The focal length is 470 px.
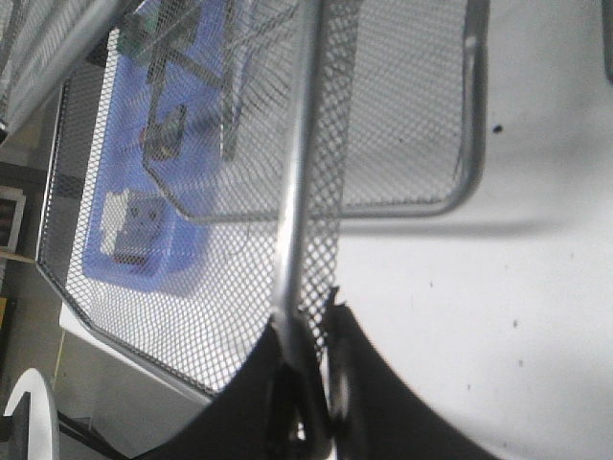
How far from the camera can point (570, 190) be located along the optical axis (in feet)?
0.58

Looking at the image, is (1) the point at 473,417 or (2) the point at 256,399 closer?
(2) the point at 256,399

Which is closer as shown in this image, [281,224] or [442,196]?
[281,224]

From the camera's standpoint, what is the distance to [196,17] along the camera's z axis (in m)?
0.27

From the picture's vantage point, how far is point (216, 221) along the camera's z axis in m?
0.23

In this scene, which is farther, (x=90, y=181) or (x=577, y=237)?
(x=90, y=181)

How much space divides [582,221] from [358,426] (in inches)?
5.58

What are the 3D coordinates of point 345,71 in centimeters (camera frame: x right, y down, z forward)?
(0.7, -2.5, 8.1)

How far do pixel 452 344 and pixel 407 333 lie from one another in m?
0.02

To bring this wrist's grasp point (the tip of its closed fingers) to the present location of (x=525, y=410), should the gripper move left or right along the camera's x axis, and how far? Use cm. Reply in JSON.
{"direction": "right", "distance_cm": 7.8}

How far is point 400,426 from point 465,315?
5.62 inches

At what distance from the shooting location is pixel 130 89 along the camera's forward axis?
0.924 feet

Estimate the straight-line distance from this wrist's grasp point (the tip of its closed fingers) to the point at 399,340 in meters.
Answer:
0.12

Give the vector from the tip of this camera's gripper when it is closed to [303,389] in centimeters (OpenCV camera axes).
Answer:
(-0.3, 0.0, -2.7)

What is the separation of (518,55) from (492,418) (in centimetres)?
15.0

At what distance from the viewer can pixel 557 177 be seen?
0.18 meters

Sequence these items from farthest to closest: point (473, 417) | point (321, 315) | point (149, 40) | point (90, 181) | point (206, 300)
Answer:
point (90, 181) → point (149, 40) → point (206, 300) → point (473, 417) → point (321, 315)

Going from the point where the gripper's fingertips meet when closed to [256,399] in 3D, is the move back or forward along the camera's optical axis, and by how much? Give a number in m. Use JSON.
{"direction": "back", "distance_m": 0.040}

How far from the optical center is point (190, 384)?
205 mm

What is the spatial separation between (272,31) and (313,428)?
20.6 cm

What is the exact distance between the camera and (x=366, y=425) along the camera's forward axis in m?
0.07

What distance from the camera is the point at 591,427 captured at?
157 mm

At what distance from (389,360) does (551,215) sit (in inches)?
3.83

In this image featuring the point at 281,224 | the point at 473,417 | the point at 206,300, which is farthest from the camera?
the point at 206,300

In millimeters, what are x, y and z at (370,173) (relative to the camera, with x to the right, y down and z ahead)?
(36, -25, 258)

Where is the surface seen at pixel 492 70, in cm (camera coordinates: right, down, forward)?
(8.4, -6.6, 21.2)

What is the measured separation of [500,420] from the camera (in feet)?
0.59
